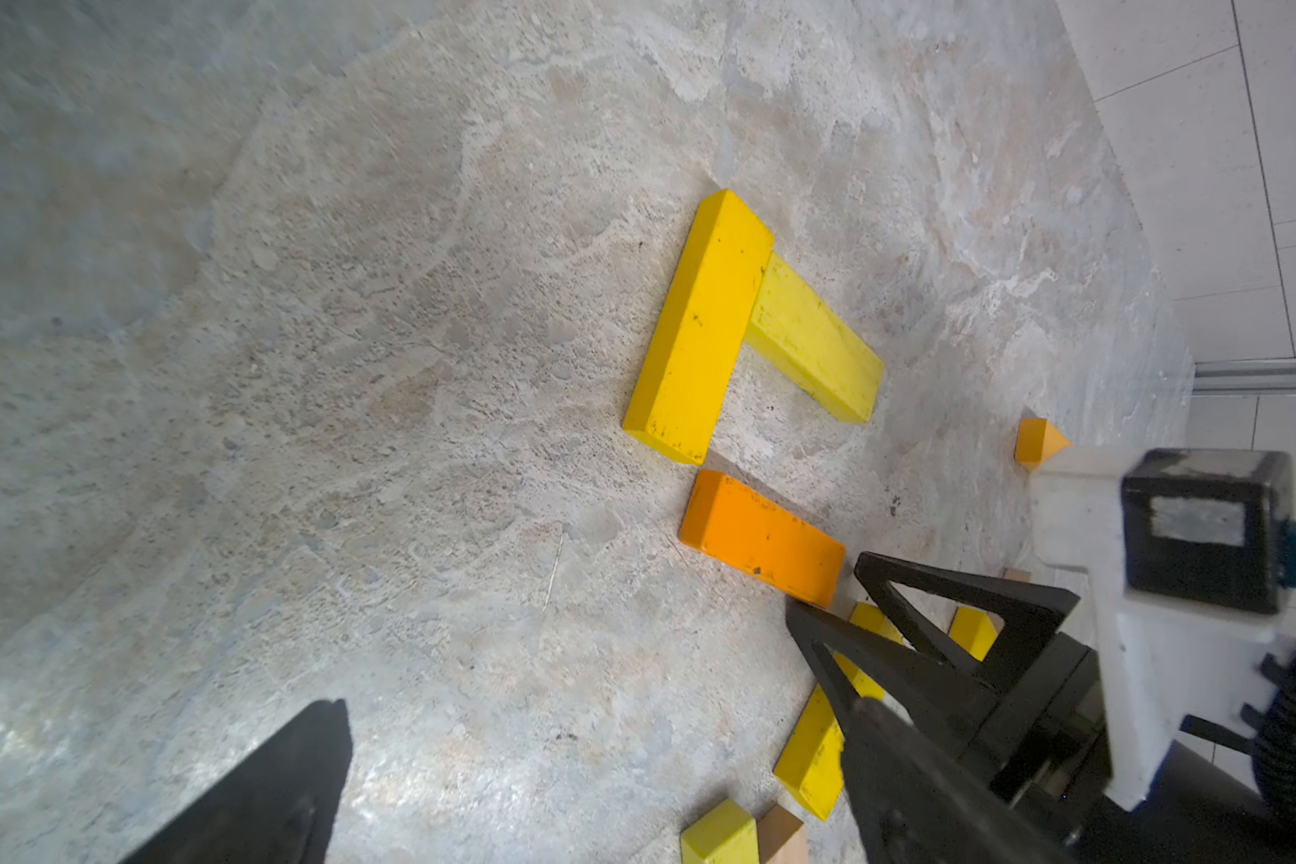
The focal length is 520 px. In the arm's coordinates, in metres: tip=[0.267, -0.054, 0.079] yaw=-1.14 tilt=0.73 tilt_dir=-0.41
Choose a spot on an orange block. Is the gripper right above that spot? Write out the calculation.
Orange block: at (738, 528)
Spot straight below the gripper: (467, 606)
Error right in the image ≈ 0.096 m
Error up in the image ≈ 0.013 m
Image right, in the arm's axes = (cos(yaw), sin(yaw)) = (cos(-1.14), sin(-1.14)) = (0.418, -0.909)
Image up, in the arm's axes = (-sin(yaw), cos(yaw)) = (0.909, 0.418)
Move = error right × image right + error up × image up = 0.096 × (0.418, -0.909) + 0.013 × (0.909, 0.418) = (0.052, -0.082) m
Goal = tip + move = (0.267, -0.054) + (0.052, -0.082) = (0.319, -0.136) m
Distance to move = √(0.052² + (-0.082)²) = 0.097 m
Lined up (within 0.02 m)? 0.097 ≥ 0.02, so no
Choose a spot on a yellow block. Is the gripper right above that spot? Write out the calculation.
Yellow block: at (728, 250)
Spot straight below the gripper: (467, 606)
Error right in the image ≈ 0.087 m
Error up in the image ≈ 0.106 m
Image right, in the arm's axes = (cos(yaw), sin(yaw)) = (cos(-1.14), sin(-1.14)) = (0.418, -0.909)
Image up, in the arm's axes = (-sin(yaw), cos(yaw)) = (0.909, 0.418)
Move = error right × image right + error up × image up = 0.087 × (0.418, -0.909) + 0.106 × (0.909, 0.418) = (0.133, -0.035) m
Goal = tip + move = (0.267, -0.054) + (0.133, -0.035) = (0.400, -0.089) m
Distance to move = √(0.133² + (-0.035)²) = 0.138 m
Lined up (within 0.02 m)? 0.138 ≥ 0.02, so no
